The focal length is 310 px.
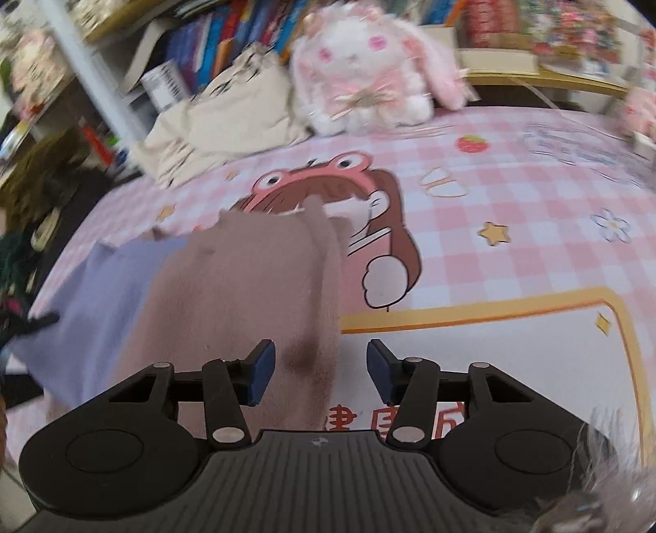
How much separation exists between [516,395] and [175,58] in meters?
0.634

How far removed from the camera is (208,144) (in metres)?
0.416

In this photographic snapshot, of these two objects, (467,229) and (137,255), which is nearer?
(467,229)

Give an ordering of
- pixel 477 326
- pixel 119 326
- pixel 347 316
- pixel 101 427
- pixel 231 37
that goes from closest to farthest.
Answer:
pixel 101 427 < pixel 477 326 < pixel 347 316 < pixel 119 326 < pixel 231 37

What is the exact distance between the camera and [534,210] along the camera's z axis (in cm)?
20.7

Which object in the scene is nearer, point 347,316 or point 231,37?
point 347,316

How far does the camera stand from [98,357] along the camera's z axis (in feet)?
0.769

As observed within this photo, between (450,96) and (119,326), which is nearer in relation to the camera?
(119,326)

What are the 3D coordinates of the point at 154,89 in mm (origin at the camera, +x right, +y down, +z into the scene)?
(-280, -315, 398)

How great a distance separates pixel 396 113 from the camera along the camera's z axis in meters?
0.317

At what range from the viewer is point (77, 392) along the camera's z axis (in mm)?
218

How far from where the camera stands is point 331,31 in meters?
0.259

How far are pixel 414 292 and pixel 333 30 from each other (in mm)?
290

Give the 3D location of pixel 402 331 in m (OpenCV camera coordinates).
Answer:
(0.053, 0.036, 0.186)

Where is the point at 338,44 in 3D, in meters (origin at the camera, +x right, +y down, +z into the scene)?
(0.022, -0.251, 0.265)

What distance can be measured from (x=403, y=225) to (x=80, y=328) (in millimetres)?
353

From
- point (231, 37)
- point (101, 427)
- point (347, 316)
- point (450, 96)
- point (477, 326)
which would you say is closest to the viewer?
point (101, 427)

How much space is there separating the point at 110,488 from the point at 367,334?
172 mm

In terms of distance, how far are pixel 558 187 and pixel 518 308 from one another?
147 millimetres

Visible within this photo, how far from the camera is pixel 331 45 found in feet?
0.883

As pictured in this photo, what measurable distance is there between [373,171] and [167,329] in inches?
9.51

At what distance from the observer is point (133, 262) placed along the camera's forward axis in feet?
0.966

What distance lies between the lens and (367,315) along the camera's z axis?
202mm
